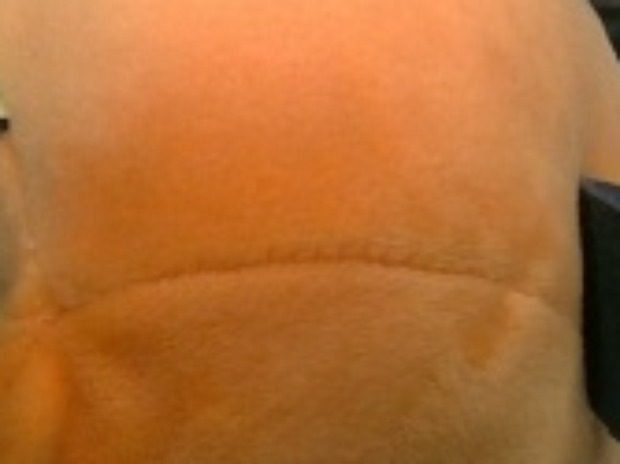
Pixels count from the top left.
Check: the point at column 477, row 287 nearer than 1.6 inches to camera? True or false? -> False.
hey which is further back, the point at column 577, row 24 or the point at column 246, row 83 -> point at column 577, row 24
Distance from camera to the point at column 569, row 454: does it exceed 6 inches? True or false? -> False.
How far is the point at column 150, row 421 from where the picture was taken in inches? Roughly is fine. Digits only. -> 3
